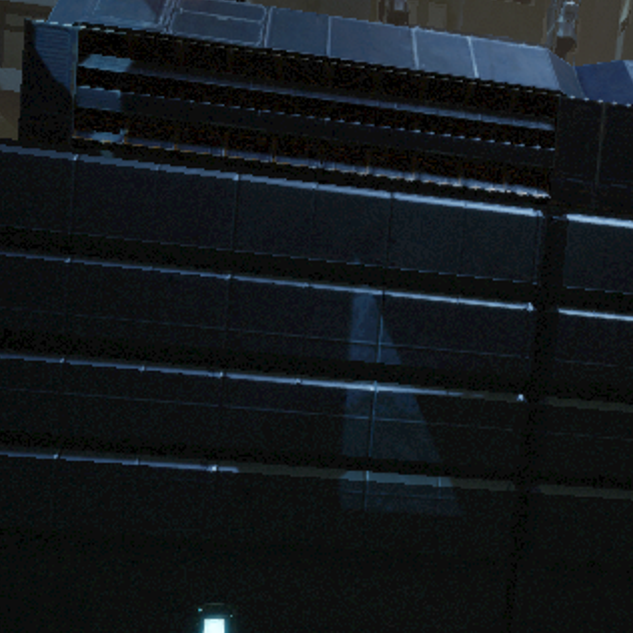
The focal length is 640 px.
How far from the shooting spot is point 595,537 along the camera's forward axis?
6.32 metres

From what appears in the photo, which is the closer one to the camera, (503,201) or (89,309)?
(89,309)

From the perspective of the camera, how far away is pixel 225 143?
7.10m

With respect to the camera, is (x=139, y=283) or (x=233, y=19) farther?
(x=233, y=19)

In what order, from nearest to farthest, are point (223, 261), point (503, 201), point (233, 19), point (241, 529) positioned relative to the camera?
point (241, 529) < point (223, 261) < point (503, 201) < point (233, 19)

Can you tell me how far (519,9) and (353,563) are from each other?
20.8 metres

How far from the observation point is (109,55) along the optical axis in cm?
722

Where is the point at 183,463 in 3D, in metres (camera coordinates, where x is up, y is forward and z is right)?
(-1.47, 6.22, -1.31)

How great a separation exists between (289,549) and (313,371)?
186 centimetres

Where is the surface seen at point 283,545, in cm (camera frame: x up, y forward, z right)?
(-232, 618, -34)

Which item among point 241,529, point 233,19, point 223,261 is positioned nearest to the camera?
point 241,529

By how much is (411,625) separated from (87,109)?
6257 millimetres

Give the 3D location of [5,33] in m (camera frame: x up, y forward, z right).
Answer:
(6.44, 16.79, -7.27)

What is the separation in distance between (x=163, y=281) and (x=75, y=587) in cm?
318

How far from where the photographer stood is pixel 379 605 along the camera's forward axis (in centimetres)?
633

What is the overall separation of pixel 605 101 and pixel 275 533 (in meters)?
6.09

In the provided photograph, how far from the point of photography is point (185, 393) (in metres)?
6.26

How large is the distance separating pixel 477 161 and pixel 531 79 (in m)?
1.14

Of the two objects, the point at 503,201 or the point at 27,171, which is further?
the point at 503,201

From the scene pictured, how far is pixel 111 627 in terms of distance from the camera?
6.16 metres

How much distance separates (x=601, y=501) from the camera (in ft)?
20.9

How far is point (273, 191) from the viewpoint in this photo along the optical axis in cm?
653

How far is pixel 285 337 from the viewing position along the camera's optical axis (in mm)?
6374
